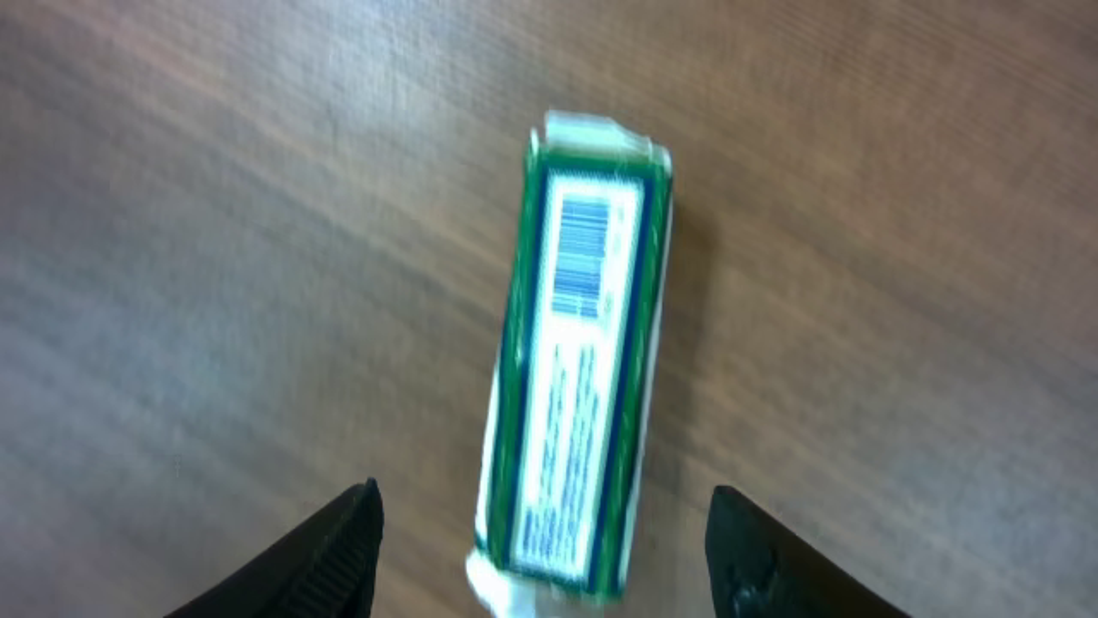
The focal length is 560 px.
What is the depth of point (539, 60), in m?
0.133
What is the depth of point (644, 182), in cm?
10.2
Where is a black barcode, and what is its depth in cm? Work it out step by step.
Location: (585, 213)
Endpoints: (574, 315), (586, 197)
Size in pixels = sqrt((586 - 574)^2 + (315 - 197)^2) = 119 px
Real size ≈ 2.2 cm
Depth = focal length * real size / size in pixels = 560 * 2.2 / 119 = 10.4 cm
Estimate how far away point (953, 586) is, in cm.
13.3
